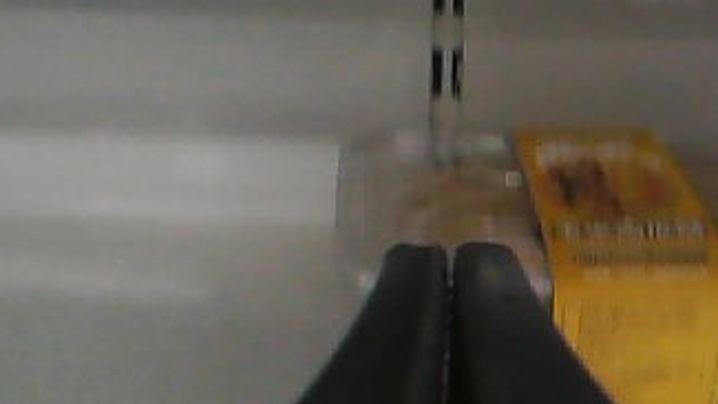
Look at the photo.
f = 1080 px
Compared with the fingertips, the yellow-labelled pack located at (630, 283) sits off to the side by 7.1 centimeters to the right.
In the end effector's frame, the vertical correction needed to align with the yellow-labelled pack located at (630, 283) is 16.5 centimeters down.
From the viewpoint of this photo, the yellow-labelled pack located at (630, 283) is 42.4 centimeters away.
